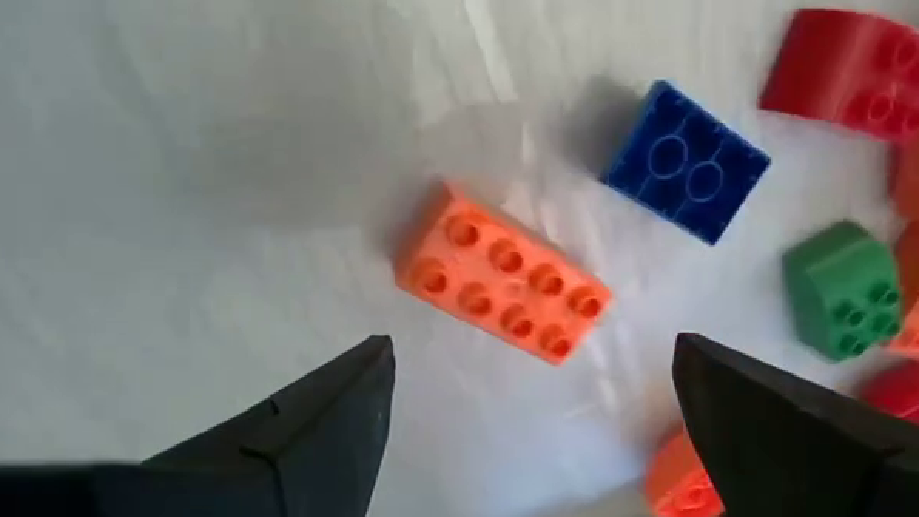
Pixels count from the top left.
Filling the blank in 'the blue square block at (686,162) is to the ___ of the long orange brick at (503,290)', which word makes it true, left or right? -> right
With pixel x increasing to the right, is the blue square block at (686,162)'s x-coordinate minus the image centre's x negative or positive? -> positive
